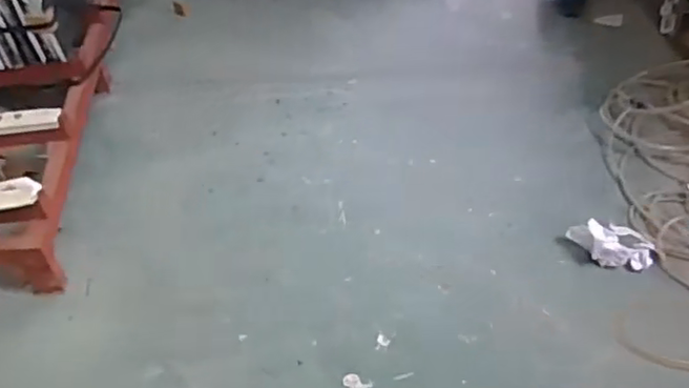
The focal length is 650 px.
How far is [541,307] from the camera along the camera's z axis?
60.40 inches

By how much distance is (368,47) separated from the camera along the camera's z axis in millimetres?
2408

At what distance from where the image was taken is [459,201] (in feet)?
5.707

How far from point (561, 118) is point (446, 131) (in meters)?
0.363

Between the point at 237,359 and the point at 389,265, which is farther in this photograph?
the point at 389,265

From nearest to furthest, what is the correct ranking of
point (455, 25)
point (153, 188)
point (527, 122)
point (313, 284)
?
1. point (313, 284)
2. point (153, 188)
3. point (527, 122)
4. point (455, 25)

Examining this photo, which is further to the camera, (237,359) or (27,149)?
(27,149)

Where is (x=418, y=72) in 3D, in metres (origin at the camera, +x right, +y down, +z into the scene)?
(0.259, -0.426, 2.270)

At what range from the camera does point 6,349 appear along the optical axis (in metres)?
1.395

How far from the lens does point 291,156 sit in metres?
1.844

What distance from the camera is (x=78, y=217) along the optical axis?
164.8cm

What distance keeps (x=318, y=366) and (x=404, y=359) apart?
0.608ft

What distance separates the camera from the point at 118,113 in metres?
1.982

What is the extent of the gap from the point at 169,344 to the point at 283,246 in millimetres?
356

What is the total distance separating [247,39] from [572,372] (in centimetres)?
161.1

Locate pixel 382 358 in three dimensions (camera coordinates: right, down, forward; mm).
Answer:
(83, 353, 1406)

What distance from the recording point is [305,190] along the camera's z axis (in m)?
1.739

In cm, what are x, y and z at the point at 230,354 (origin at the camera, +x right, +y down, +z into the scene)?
(-24.3, 34.2, 138.9)

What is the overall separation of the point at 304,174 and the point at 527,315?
690 millimetres

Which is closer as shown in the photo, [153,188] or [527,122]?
[153,188]

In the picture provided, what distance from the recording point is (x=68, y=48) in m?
1.839

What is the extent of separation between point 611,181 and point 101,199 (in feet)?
4.558

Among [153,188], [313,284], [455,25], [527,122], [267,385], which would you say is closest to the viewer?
[267,385]
